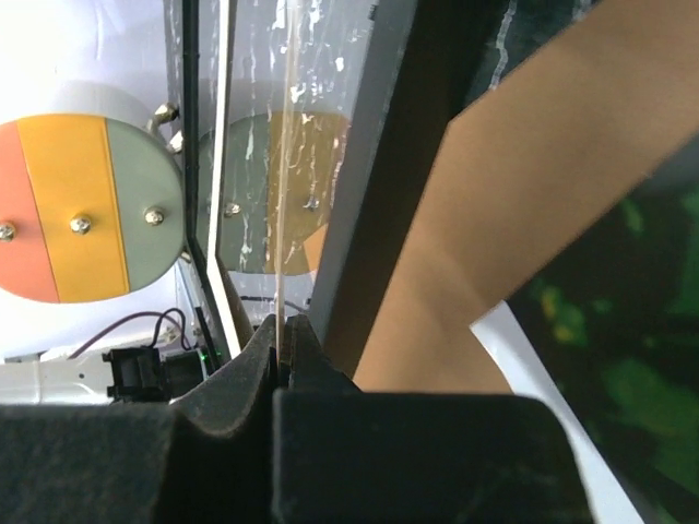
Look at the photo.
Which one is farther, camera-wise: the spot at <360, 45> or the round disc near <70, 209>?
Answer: the round disc near <70, 209>
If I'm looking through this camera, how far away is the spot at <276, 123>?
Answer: ~11.8 inches
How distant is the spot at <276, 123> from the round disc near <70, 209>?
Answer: ~12.3 inches
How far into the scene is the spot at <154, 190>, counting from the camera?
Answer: ~20.4 inches
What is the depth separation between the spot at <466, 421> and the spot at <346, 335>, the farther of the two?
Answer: ~7.4 inches
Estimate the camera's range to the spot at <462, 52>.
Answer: ~5.6 inches
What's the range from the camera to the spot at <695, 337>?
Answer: ~4.0 inches
